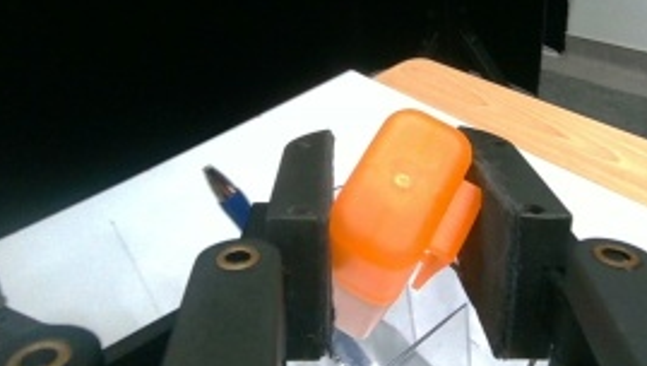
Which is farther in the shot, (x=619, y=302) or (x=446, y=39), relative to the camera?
(x=446, y=39)

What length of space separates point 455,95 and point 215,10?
1.558 feet

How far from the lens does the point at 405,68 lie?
0.614 meters

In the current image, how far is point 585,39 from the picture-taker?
5.663ft

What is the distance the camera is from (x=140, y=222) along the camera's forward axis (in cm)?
45.1

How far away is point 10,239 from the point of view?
471 mm

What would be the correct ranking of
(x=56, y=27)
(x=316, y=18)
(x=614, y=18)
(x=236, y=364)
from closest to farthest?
(x=236, y=364) < (x=56, y=27) < (x=316, y=18) < (x=614, y=18)

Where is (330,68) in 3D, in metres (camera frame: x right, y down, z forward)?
(0.016, -0.237, 1.069)

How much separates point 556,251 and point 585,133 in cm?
43.3

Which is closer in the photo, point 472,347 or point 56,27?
point 472,347

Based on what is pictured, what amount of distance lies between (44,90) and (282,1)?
0.422 m

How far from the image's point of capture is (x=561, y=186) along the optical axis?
14.97 inches

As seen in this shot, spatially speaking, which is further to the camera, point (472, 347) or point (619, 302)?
point (472, 347)

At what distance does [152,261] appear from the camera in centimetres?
41.0

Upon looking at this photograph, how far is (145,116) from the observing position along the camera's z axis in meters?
0.829

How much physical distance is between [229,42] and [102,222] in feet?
1.655

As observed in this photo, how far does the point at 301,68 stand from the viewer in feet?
3.324

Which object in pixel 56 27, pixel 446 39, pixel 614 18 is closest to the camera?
pixel 56 27

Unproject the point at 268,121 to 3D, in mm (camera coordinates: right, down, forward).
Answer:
(-56, -64, 539)

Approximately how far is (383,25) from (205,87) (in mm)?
460

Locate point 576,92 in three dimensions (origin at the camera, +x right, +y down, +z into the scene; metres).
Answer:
(0.821, -0.293, 1.642)

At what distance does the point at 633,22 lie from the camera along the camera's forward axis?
156.3 cm

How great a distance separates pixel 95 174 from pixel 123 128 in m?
0.080
